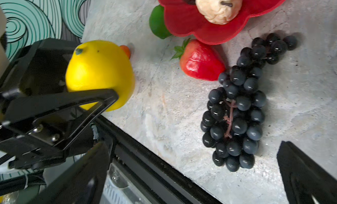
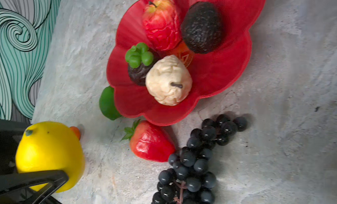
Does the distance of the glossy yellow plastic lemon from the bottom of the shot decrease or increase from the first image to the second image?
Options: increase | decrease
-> decrease
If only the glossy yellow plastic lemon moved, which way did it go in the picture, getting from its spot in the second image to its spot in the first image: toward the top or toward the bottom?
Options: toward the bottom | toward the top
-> toward the top
